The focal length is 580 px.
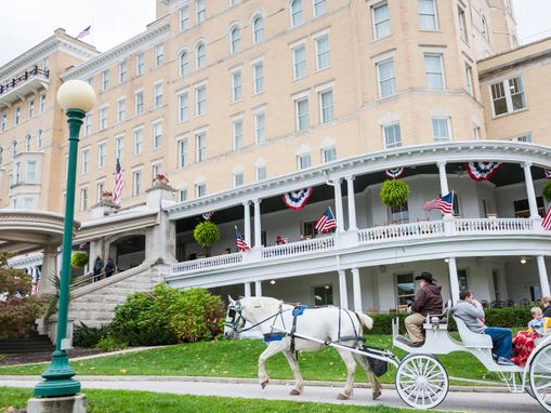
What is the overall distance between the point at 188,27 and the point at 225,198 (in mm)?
17884

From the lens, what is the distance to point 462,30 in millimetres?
31370

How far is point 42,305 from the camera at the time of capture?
25.6 meters

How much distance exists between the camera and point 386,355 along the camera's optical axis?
1007cm

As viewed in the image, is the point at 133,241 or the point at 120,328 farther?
the point at 133,241

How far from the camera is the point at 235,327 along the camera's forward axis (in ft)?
37.5

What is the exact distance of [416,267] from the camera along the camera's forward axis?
1033 inches

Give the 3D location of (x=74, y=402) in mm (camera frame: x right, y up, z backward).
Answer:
(-2496, -2446, -7515)

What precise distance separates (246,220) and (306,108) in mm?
9024

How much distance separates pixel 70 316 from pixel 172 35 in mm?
25060

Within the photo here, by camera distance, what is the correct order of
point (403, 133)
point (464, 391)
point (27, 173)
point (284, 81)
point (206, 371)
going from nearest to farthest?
point (464, 391) → point (206, 371) → point (403, 133) → point (284, 81) → point (27, 173)

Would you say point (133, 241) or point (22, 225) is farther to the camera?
point (133, 241)

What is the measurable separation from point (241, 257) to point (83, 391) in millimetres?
18423

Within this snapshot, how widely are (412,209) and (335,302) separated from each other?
6150mm

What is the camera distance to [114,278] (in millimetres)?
27185

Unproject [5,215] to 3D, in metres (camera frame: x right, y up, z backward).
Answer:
(-11.55, -0.38, -25.96)

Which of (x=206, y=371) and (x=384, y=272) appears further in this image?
(x=384, y=272)

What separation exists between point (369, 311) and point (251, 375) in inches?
440

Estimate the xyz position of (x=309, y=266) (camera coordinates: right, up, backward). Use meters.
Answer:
(1.52, -2.68, -25.94)

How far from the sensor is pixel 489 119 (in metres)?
32.4

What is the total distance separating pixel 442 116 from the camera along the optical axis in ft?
93.7

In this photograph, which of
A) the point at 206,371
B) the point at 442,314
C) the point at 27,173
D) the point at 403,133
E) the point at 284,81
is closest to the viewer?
the point at 442,314

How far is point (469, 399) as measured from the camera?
10.4 metres
